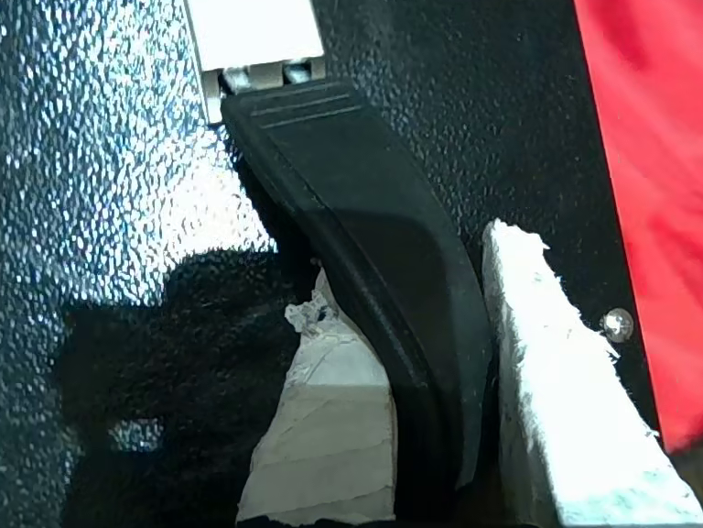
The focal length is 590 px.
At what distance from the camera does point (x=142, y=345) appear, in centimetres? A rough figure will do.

12

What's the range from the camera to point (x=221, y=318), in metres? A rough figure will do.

0.12

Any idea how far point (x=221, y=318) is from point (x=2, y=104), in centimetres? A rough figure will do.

6

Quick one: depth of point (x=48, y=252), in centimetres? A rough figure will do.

12

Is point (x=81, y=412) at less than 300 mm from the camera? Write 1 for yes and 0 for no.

1

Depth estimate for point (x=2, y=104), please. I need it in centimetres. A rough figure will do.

12

